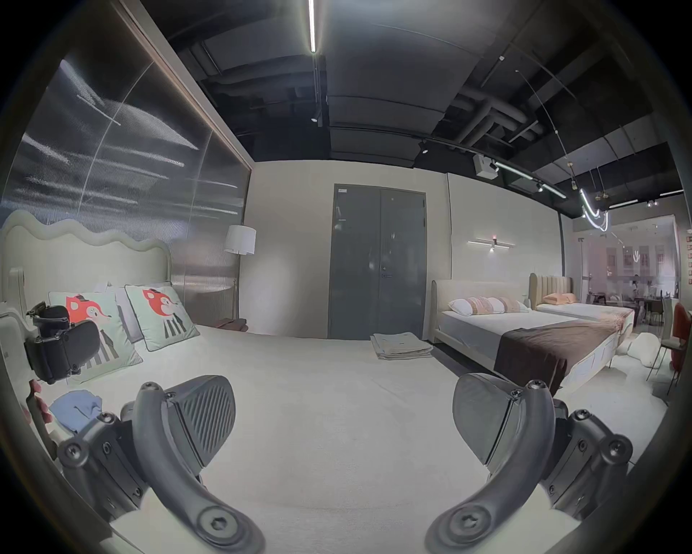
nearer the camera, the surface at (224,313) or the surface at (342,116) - The surface at (342,116)
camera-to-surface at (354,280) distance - 9.5 feet
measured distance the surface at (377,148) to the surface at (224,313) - 10.3 feet
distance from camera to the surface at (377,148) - 8.4 feet
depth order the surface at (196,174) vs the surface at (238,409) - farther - The surface at (196,174)
